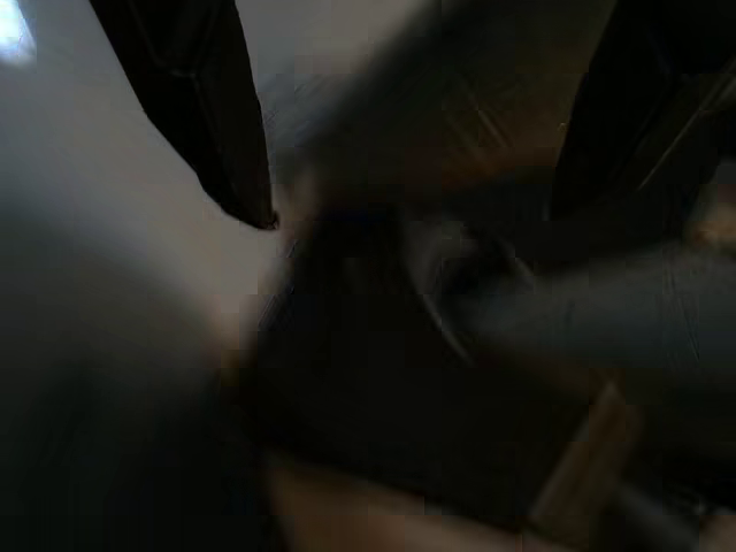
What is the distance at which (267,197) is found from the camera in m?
0.11

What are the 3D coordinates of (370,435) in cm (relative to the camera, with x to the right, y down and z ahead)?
(0.2, 28.4, 84.5)

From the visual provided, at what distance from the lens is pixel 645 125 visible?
7.4 cm

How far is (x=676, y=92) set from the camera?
68 millimetres

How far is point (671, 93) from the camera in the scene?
0.07 m

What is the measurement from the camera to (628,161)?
8.2 cm

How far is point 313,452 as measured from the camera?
32.52 inches

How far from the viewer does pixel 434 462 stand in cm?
88.5

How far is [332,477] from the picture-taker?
838 mm

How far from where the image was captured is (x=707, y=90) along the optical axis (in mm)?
67
